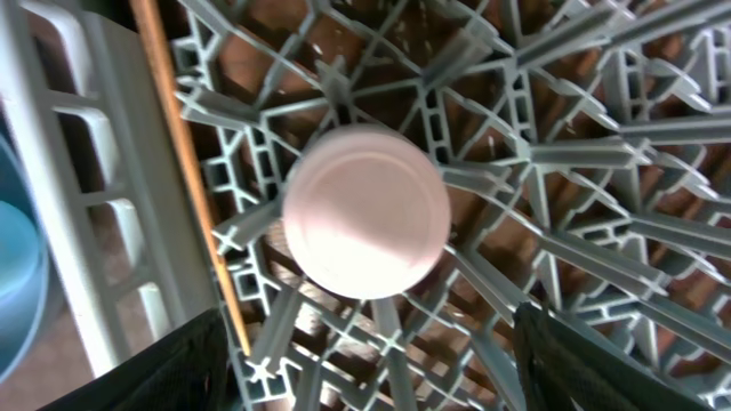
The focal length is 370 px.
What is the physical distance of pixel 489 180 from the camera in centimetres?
14.1

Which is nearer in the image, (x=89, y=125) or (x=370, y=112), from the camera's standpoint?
(x=89, y=125)

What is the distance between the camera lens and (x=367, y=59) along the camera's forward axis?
0.200 metres

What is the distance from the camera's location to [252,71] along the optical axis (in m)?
0.215

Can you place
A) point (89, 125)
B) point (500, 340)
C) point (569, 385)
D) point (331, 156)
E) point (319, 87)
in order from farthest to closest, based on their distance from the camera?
point (500, 340), point (319, 87), point (89, 125), point (331, 156), point (569, 385)

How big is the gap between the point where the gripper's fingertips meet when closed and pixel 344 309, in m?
0.148

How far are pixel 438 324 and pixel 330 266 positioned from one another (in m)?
0.136

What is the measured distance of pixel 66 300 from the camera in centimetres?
23.5

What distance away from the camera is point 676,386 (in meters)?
0.223

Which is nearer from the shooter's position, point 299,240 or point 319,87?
point 299,240

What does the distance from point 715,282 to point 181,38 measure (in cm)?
35.9

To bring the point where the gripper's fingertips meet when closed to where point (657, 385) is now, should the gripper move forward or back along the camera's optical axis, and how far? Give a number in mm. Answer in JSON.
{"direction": "back", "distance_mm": 40}

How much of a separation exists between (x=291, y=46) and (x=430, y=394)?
225mm

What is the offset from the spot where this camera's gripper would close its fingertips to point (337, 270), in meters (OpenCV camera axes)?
(-0.008, -0.012, 0.031)

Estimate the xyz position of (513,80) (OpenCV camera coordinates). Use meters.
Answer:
(0.084, -0.069, 0.206)

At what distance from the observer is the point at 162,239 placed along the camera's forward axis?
7.15 inches

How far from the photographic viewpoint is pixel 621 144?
0.141m

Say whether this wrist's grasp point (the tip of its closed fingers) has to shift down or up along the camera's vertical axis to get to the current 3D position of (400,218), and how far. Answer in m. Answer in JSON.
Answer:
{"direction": "up", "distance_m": 0.030}

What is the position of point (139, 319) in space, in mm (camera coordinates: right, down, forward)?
(-98, 51, 163)

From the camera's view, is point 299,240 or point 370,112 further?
point 370,112

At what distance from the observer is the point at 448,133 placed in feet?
0.704

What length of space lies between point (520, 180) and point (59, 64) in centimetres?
26.8

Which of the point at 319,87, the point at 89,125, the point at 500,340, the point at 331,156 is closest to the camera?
the point at 331,156

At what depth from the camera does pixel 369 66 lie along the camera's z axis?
0.208m

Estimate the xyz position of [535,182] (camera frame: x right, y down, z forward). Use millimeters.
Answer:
(101, -13, 215)

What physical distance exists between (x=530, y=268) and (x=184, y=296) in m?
0.195

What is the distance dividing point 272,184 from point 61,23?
0.115 m
